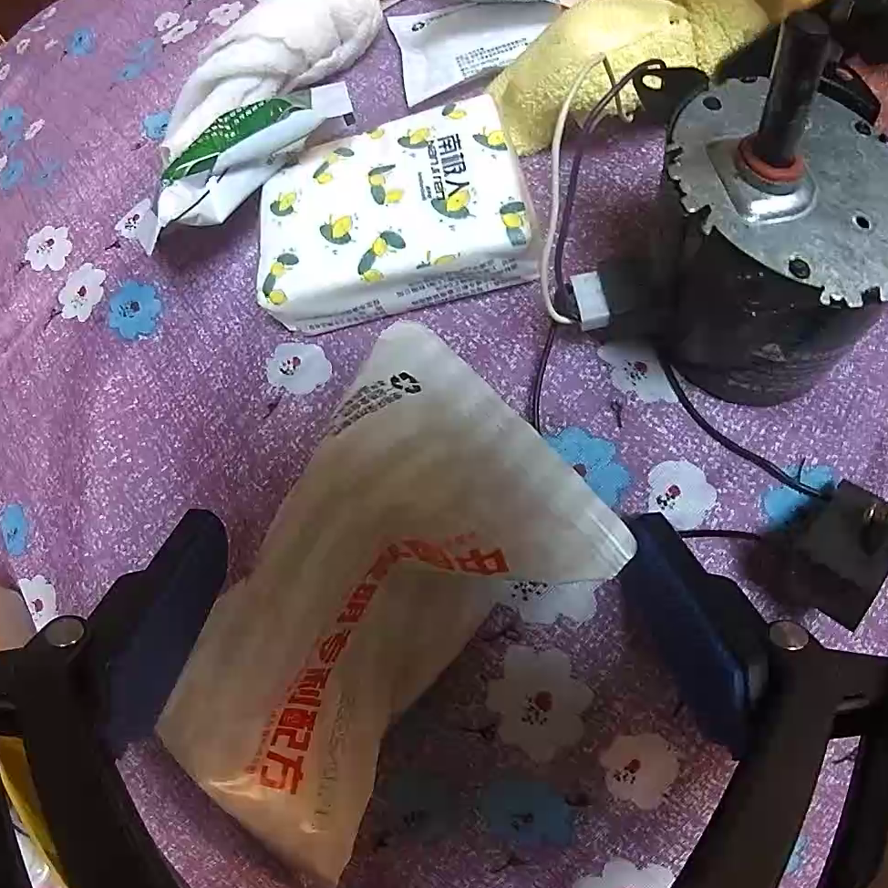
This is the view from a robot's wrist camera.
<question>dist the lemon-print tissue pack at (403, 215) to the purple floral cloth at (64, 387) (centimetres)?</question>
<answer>13.0cm</answer>
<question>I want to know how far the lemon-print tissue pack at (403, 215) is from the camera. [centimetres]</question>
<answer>13.6cm</answer>
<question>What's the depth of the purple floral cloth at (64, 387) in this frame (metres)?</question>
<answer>0.165m</answer>
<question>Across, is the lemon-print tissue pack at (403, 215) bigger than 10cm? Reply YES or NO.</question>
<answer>NO</answer>
